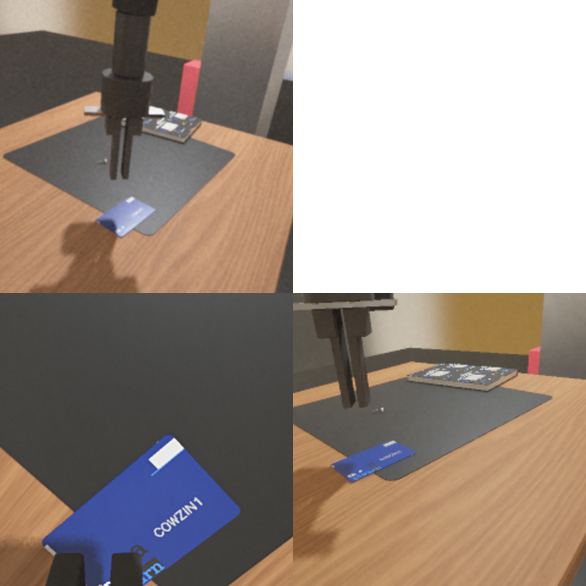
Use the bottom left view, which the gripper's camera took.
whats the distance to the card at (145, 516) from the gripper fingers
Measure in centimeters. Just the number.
6.4
